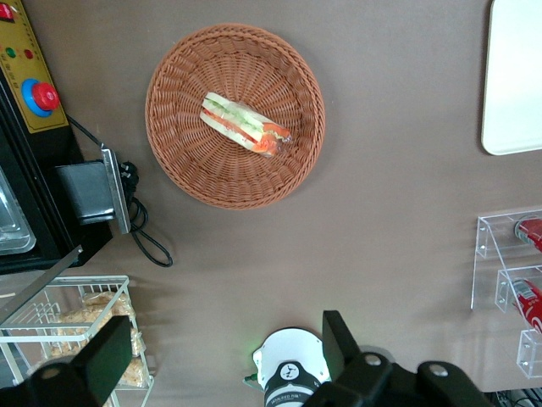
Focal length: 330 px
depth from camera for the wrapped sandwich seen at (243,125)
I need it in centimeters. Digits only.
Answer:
48.6
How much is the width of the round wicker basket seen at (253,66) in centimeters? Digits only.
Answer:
29.1
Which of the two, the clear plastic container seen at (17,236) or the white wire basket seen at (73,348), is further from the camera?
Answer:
white wire basket
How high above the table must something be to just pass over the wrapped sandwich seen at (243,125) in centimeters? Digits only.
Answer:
12.3
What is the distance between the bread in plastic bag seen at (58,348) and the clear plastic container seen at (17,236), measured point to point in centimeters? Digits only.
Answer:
28.8
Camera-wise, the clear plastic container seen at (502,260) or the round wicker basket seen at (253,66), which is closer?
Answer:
round wicker basket
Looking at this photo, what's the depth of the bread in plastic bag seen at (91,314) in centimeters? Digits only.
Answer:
66.9
